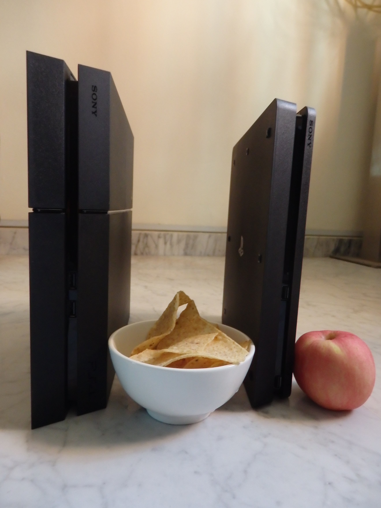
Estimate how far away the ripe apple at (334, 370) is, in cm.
33.6
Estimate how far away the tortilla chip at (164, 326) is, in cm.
32.5
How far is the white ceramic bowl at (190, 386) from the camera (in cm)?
32.4
